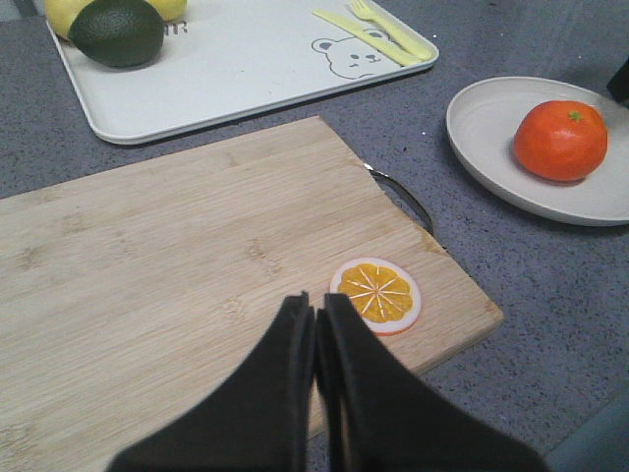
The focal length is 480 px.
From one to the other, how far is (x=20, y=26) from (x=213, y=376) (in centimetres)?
49.5

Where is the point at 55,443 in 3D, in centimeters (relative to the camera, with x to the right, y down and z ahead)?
(-12.7, 11.3, 23.8)

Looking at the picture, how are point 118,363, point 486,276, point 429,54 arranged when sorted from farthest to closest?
1. point 429,54
2. point 486,276
3. point 118,363

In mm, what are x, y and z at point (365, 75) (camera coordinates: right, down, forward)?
(54, -151, 524)

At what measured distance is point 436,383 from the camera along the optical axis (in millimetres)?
289

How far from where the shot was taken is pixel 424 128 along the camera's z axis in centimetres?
47.2

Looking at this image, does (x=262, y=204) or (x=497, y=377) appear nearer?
(x=497, y=377)

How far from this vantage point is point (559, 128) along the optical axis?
1.289 ft

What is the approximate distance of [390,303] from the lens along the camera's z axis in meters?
0.30

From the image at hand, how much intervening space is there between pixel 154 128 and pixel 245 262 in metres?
0.18

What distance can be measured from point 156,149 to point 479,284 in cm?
28.4

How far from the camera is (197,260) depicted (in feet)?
1.05

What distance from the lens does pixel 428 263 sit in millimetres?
334

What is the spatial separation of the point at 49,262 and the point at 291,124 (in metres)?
0.22

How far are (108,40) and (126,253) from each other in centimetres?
24.2

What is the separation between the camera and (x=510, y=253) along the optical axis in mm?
368

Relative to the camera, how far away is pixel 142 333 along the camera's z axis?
0.923ft

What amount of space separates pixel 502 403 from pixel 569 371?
5.3 centimetres

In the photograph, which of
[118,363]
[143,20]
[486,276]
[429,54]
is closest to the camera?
[118,363]

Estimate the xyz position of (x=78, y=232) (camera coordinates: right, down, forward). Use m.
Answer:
(-0.161, 0.012, 0.329)

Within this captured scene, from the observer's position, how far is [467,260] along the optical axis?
1.177 feet

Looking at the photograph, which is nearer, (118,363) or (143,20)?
(118,363)

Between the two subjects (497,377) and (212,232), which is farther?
(212,232)
